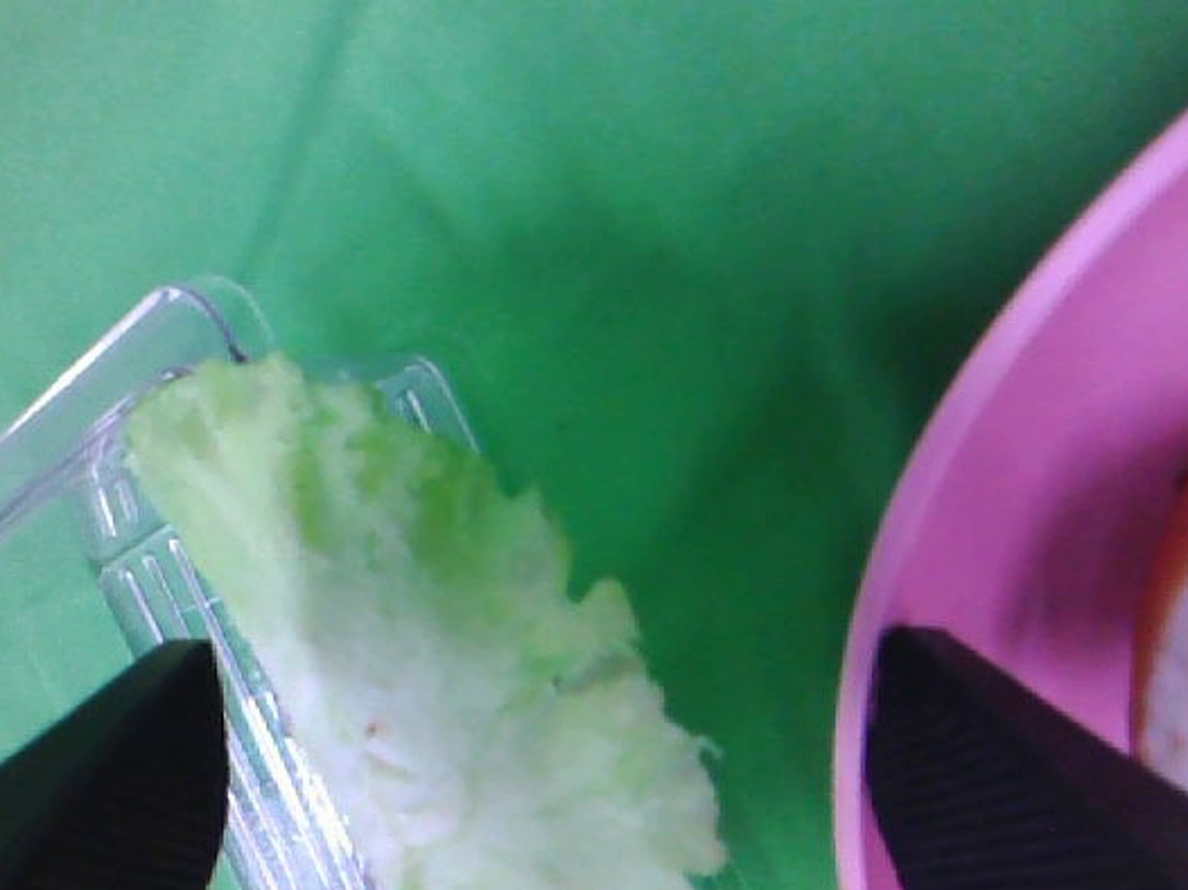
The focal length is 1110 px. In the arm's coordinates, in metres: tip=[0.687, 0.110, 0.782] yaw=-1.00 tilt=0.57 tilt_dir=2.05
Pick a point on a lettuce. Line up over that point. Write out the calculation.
Lettuce: pixel (475, 712)
Spot straight below the gripper: (553, 705)
Offset right in the image ~ -0.009 m
Offset up in the image ~ -0.003 m
Image right, in the arm's axes = (cos(yaw), sin(yaw)) = (cos(-1.00), sin(-1.00)) = (0.540, -0.841)
Image up, in the arm's axes = (-sin(yaw), cos(yaw)) = (0.841, 0.540)
Move = offset right * image right + offset up * image up = -0.009 * (0.540, -0.841) + (-0.003) * (0.841, 0.540) = (-0.007, 0.006) m
Target = tip + move = (0.687, 0.110) + (-0.007, 0.006) = (0.680, 0.116) m
Distance to move = sqrt((-0.007)**2 + 0.006**2) = 0.009 m
Lined up already (within 0.02 m)? 0.009 < 0.02, so yes
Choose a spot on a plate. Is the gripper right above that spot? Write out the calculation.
Plate: pixel (1128, 351)
Spot straight below the gripper: (553, 705)
Offset right in the image ~ 0.047 m
Offset up in the image ~ 0.041 m
Image right, in the arm's axes = (cos(yaw), sin(yaw)) = (cos(-1.00), sin(-1.00)) = (0.540, -0.841)
Image up, in the arm's axes = (-sin(yaw), cos(yaw)) = (0.841, 0.540)
Move = offset right * image right + offset up * image up = 0.047 * (0.540, -0.841) + 0.041 * (0.841, 0.540) = (0.060, -0.017) m
Target = tip + move = (0.687, 0.110) + (0.060, -0.017) = (0.747, 0.093) m
Distance to move = sqrt(0.060**2 + (-0.017)**2) = 0.062 m
Lined up (within 0.02 m)? 0.062 >= 0.02, so no
